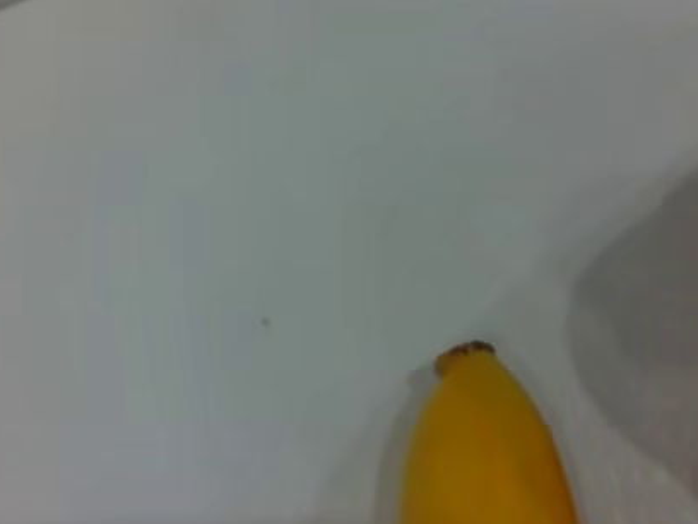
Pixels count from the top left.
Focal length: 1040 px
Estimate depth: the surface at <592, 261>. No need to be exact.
About 28cm.
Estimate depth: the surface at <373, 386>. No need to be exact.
About 26cm.
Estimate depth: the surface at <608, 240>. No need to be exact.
About 29cm.
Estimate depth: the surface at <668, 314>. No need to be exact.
About 27cm.
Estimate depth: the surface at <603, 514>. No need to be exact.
About 24cm.
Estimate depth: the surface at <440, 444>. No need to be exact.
About 22cm.
